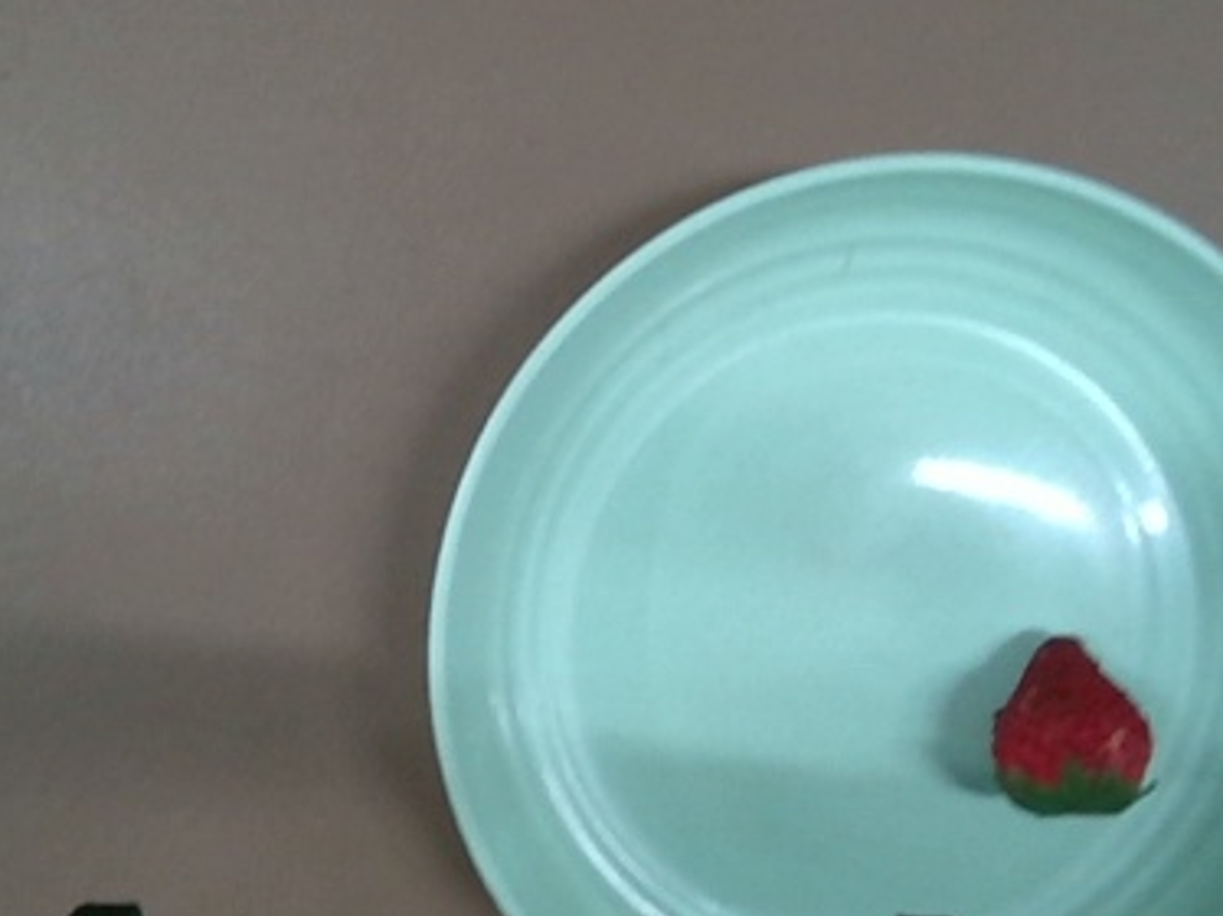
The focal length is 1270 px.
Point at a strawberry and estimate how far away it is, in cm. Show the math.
Position in the image: (1070, 731)
Opposite edges: (1015, 690), (1131, 806)
Size in pixels = √((1131 - 1015)² + (806 - 690)²) = 164 px
True size ≈ 3.1 cm
Distance from the camera = focal length · true size / size in pixels = 1270 · 3.1 / 164 = 24.0 cm
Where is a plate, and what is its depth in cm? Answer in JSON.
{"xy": [786, 528], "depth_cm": 27.2}
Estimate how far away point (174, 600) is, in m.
0.273
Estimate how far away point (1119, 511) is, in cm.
27.5
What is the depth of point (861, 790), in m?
0.278
